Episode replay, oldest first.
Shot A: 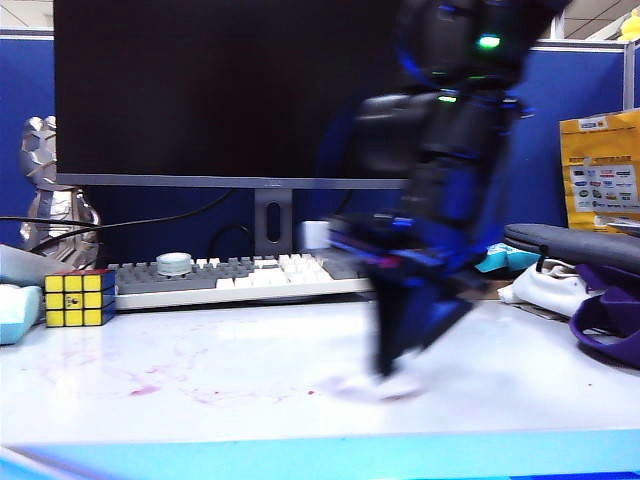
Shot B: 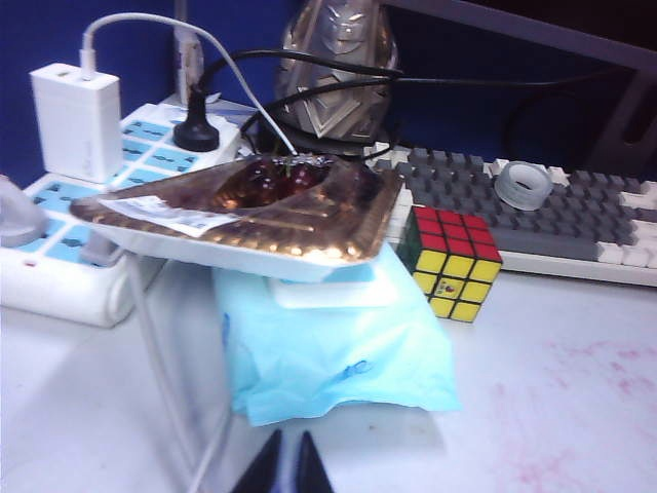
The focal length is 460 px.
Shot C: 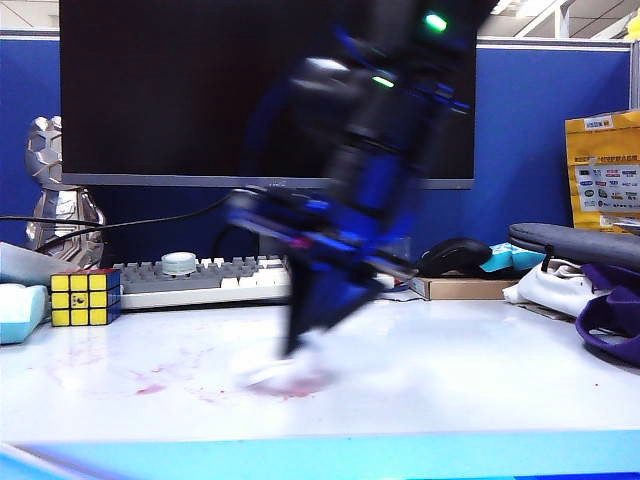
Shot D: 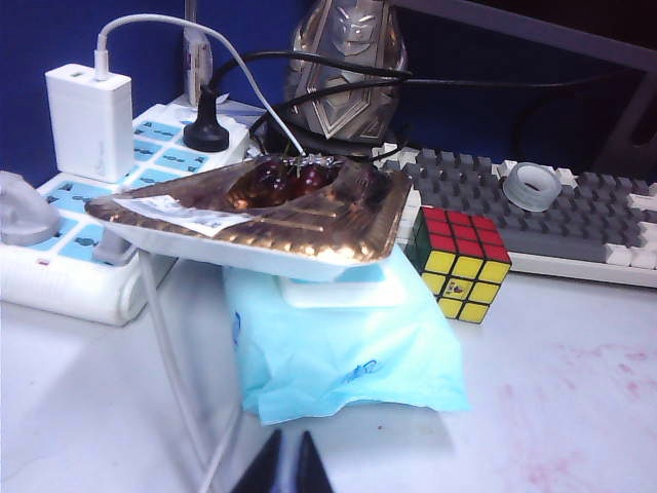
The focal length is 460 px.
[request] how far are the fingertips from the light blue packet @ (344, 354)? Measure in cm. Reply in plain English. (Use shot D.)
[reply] Distance from the fingertips to the light blue packet @ (344, 354): 13.5 centimetres.
